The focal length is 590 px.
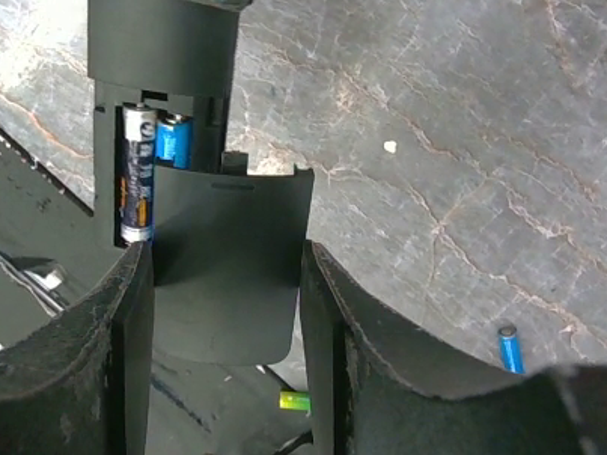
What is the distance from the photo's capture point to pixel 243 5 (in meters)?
0.13

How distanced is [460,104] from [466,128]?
14 mm

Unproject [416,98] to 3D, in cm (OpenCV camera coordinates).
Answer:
(5.9, -6.8, 31.6)

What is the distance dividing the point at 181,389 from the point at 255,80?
0.679ft

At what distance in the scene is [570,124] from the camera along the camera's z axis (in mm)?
323

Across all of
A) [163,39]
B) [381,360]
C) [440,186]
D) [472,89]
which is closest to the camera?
[381,360]

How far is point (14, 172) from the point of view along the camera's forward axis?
327 mm

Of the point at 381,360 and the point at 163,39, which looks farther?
the point at 163,39

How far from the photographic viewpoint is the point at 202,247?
0.484 feet

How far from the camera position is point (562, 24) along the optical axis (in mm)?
302

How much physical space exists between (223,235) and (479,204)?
0.745ft

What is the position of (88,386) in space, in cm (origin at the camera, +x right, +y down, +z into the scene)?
(-2.6, 1.9, 7.1)

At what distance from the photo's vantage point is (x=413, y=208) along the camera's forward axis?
13.41 inches

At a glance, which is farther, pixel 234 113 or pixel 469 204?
pixel 469 204

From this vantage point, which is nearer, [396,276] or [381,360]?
[381,360]

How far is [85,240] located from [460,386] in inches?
12.38

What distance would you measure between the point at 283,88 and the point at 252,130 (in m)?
0.03

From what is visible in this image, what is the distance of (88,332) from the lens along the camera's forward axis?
0.09m

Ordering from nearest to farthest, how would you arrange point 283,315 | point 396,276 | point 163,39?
point 163,39, point 283,315, point 396,276

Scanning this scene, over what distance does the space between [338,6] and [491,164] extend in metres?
0.12

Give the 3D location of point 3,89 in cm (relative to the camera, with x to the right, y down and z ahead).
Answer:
(-16.8, -7.7, 30.8)

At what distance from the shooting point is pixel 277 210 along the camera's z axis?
0.479 ft

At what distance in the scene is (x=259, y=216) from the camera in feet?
0.48
